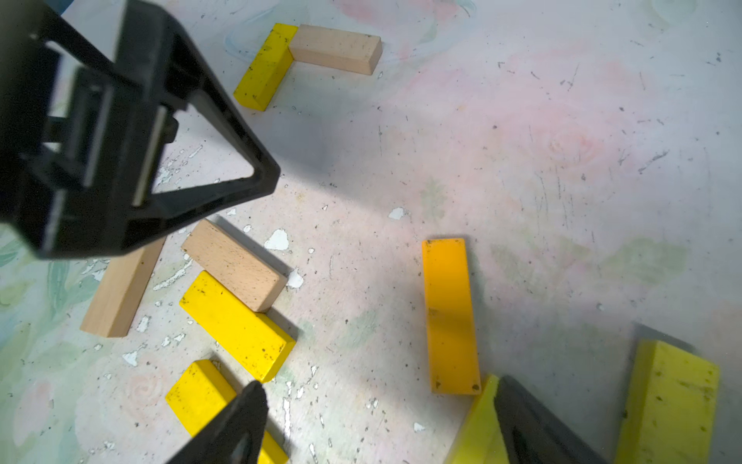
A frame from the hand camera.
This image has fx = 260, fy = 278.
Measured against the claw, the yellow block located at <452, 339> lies right.
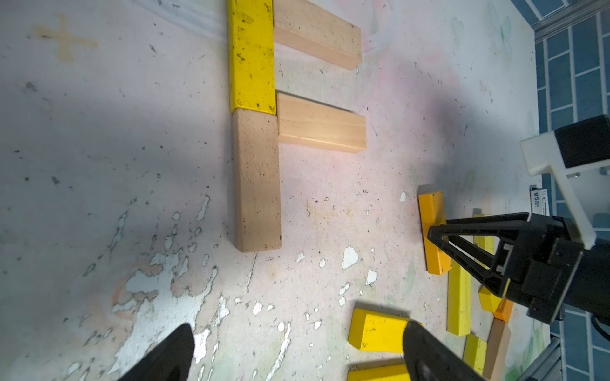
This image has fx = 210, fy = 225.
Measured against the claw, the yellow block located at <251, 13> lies left.
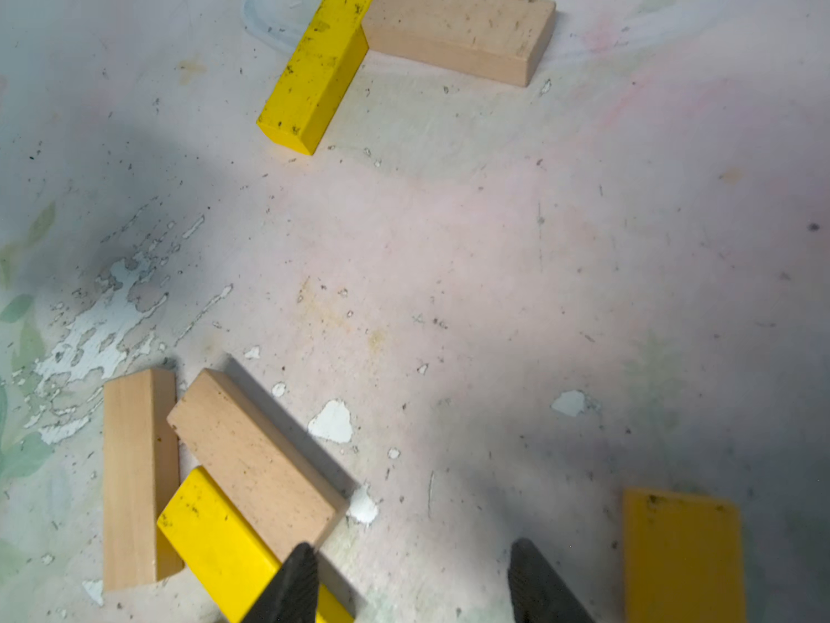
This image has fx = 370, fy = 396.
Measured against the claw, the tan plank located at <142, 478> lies left.
